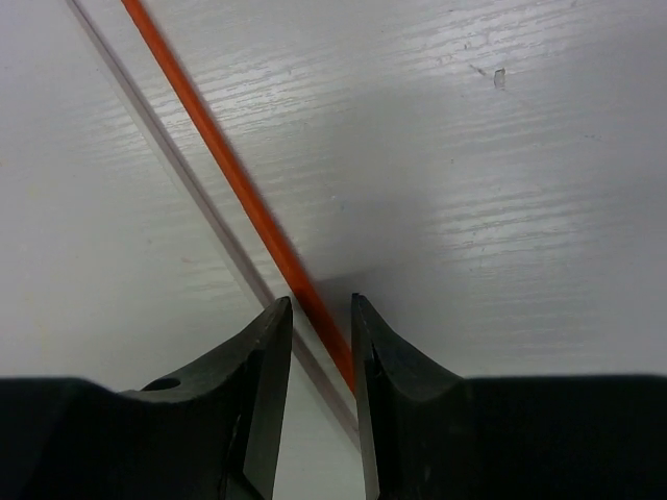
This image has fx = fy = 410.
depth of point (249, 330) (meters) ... 0.11
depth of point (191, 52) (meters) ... 0.13
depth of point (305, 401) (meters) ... 0.17
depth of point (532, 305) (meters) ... 0.14
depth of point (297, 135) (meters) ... 0.14
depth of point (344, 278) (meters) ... 0.15
